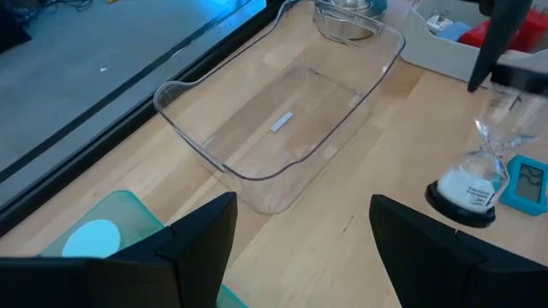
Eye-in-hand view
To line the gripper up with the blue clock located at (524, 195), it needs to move 258mm to the right.
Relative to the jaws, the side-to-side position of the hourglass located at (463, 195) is 121mm to the right.
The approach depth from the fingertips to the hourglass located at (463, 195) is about 75mm.
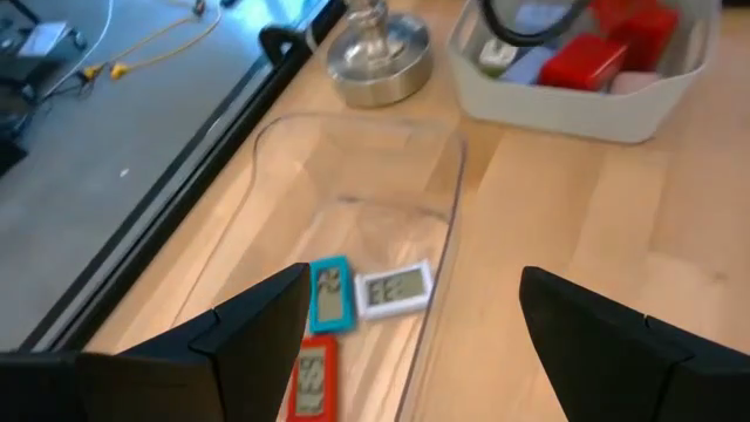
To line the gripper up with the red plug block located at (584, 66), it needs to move 166mm to the right.
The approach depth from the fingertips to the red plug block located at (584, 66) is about 252mm.
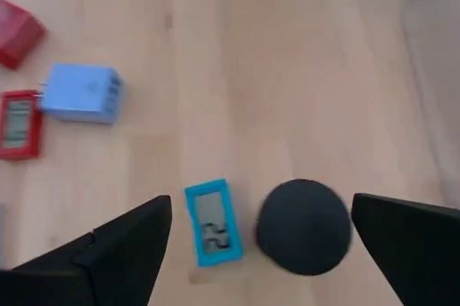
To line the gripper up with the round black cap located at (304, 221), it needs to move 21mm to the right.
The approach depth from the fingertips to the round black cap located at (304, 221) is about 26mm.
